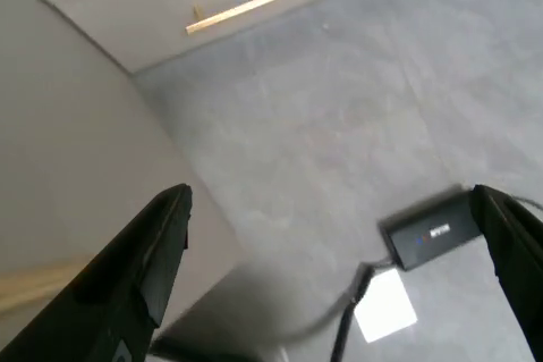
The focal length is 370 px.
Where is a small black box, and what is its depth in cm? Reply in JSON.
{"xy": [424, 233], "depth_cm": 75.6}
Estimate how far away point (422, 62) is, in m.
0.826
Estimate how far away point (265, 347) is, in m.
0.797
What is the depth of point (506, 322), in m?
0.794
